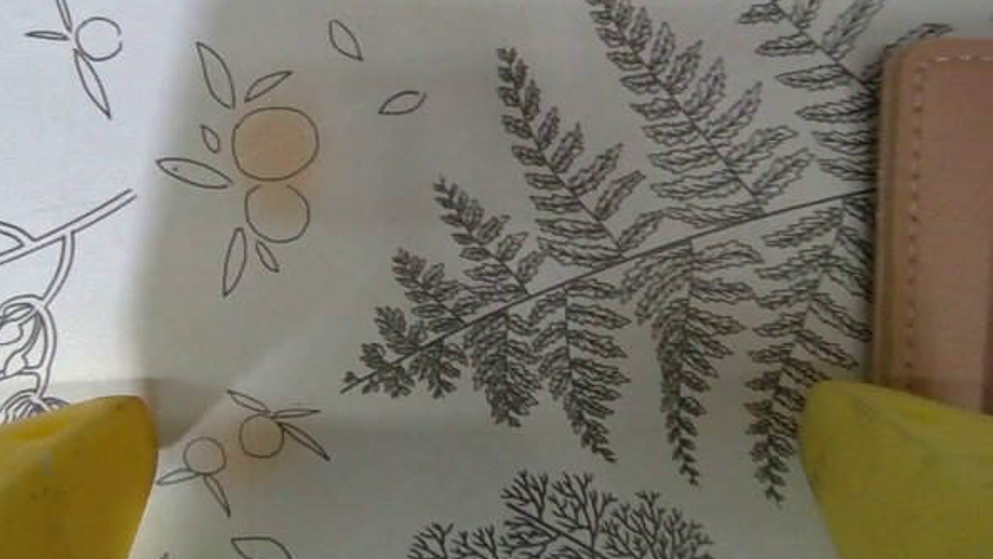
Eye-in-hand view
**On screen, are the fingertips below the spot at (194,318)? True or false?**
True

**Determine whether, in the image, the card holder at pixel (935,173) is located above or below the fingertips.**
Above

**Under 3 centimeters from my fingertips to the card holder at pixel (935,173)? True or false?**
False

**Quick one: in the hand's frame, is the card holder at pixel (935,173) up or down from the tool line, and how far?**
Up: 3.4 centimeters

